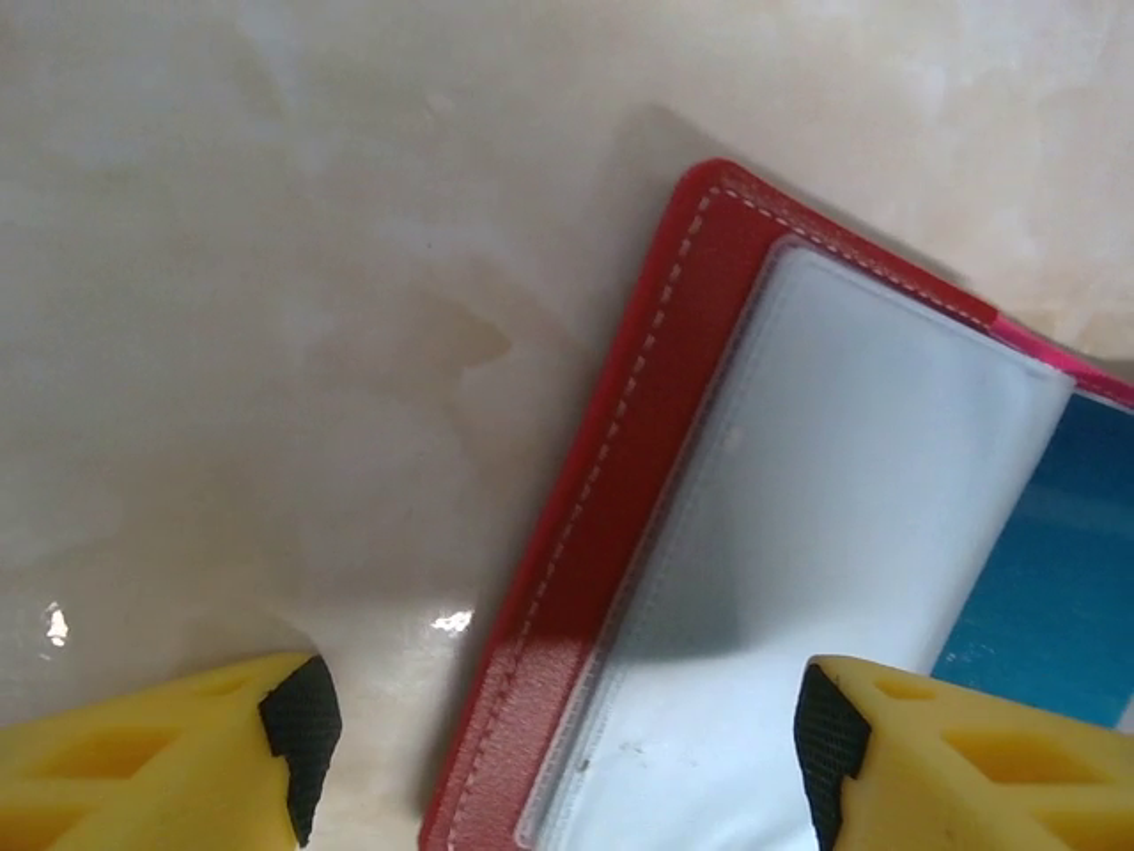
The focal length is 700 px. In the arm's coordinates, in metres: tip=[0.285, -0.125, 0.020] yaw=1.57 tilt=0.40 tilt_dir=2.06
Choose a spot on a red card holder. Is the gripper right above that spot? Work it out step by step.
Red card holder: pixel (722, 222)
Spot straight below the gripper: (542, 654)
Gap right in the image ≈ 0.025 m
Gap up in the image ≈ 0.060 m
Image right, in the arm's axes = (cos(yaw), sin(yaw)) = (cos(1.57), sin(1.57)) = (0.001, 1.000)
Image up, in the arm's axes = (-sin(yaw), cos(yaw)) = (-1.000, 0.001)
Move = gap right × image right + gap up × image up = 0.025 × (0.001, 1.000) + 0.060 × (-1.000, 0.001) = (-0.060, 0.025) m
Goal = tip + move = (0.285, -0.125) + (-0.060, 0.025) = (0.225, -0.100) m
Distance to move = √((-0.060)² + 0.025²) = 0.065 m
Lined up (within 0.02 m)? 0.065 ≥ 0.02, so no
